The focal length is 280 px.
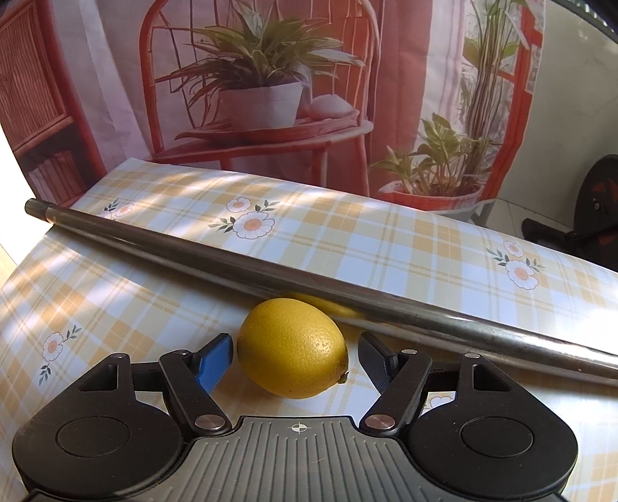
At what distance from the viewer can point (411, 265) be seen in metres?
0.23

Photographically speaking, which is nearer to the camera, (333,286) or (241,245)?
(333,286)

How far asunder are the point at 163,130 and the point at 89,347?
403 mm

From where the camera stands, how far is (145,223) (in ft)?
0.94

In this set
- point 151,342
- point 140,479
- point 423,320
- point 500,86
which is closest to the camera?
point 140,479

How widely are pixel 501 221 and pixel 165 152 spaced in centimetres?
119.8

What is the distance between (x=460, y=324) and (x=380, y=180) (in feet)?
1.75

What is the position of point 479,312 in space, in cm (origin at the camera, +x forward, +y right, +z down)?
(19.4, 14.6, 3.4)

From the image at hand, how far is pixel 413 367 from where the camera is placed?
8.1cm

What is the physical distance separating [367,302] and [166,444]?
151mm

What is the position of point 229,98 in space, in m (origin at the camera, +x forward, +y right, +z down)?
(0.416, -0.112, -0.289)

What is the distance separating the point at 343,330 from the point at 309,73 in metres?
0.43

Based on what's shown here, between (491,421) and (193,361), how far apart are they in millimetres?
92

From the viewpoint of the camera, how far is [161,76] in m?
0.35

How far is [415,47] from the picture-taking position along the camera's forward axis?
0.39 meters

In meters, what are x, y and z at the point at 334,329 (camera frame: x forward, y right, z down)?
(0.152, 0.021, 0.032)

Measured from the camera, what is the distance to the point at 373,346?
110 millimetres

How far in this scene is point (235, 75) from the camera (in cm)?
38.6

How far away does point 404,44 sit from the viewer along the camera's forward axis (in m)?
0.38

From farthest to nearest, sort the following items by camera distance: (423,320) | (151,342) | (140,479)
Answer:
(151,342) → (423,320) → (140,479)

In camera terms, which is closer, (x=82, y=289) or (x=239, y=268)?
(x=239, y=268)

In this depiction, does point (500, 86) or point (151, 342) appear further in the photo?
point (500, 86)

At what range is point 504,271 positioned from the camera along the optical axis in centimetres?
21.9
